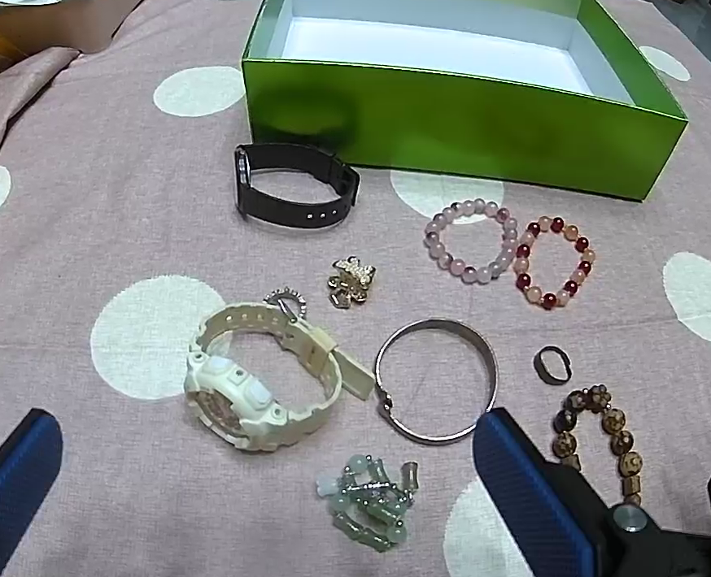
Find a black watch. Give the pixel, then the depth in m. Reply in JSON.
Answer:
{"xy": [294, 185], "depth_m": 0.290}

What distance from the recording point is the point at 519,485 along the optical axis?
9.3 cm

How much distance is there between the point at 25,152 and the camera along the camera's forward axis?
0.293 metres

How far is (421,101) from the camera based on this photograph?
0.259 m

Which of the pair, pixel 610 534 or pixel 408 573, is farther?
pixel 408 573

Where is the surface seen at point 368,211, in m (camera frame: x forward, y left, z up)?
(0.283, -0.008, 0.044)

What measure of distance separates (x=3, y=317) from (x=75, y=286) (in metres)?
0.046

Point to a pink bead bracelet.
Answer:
(473, 244)

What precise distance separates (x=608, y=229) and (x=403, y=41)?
0.766 ft

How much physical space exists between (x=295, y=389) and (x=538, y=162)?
0.200 meters

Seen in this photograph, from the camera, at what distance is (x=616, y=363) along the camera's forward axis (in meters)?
0.241

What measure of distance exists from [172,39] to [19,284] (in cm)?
26.9

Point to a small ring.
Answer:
[552,364]

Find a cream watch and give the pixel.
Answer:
[258, 376]

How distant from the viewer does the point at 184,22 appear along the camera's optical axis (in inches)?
15.83

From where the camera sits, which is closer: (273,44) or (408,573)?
(408,573)

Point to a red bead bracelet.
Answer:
(555,264)

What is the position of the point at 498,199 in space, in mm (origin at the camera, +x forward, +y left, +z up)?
(298, -89, 54)

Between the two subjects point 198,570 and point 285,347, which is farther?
point 285,347

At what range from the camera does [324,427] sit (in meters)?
0.212

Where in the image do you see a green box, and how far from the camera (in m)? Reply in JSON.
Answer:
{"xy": [461, 136], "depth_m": 0.278}

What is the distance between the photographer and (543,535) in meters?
0.081

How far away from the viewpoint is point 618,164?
0.284 meters
